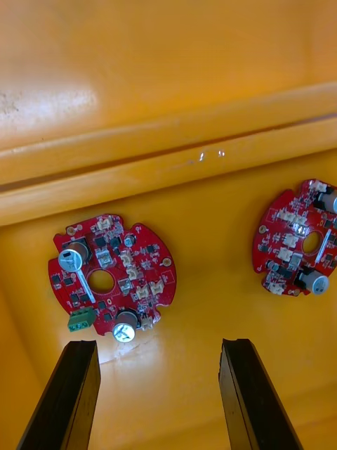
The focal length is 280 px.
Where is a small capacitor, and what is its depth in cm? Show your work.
Location: (317, 283)
Edges: (308, 290), (319, 272)
Span in pixels = √((319 − 308)² + (290 − 272)²) = 21 px
Actual span ≈ 1.6 cm
Distance from the camera = focal length × actual span ÷ span in pixels = 280 × 1.6 ÷ 21 = 21.3 cm
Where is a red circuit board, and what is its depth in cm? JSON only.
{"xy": [151, 261], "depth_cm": 19.4}
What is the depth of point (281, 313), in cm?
23.4
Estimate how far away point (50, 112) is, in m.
0.18
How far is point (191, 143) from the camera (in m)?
0.13
